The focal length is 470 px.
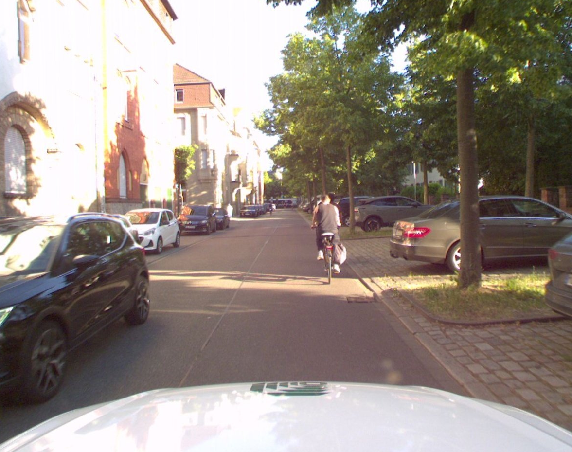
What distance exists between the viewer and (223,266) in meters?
11.7

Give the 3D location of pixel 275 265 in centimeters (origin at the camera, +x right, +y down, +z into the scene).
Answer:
(-27, 93, 1145)

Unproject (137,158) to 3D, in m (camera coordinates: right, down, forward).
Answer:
(-7.74, -3.47, 24.27)

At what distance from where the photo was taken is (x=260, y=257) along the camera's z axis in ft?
43.7

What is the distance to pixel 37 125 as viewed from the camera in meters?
15.0

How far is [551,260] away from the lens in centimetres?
492

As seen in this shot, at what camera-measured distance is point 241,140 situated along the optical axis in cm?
7104

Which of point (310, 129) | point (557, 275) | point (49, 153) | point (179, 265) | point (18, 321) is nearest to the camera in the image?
point (18, 321)

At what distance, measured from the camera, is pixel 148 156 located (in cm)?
2691

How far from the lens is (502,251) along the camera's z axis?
9.17m

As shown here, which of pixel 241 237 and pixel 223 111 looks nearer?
pixel 241 237

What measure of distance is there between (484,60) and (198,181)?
46884mm

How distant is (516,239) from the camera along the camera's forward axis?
9151mm

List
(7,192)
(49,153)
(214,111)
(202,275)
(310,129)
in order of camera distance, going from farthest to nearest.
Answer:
(214,111) → (310,129) → (49,153) → (7,192) → (202,275)

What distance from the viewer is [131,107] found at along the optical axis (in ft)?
77.0

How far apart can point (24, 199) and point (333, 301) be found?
37.1ft

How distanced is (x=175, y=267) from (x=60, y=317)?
8091 millimetres

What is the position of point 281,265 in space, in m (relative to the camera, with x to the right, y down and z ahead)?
(-0.12, 0.93, 11.44)

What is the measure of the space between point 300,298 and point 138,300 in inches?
100

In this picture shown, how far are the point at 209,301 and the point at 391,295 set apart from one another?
288 centimetres

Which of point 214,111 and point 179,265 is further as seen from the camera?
point 214,111

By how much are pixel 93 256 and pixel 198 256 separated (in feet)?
31.2

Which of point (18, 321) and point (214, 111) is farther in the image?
point (214, 111)
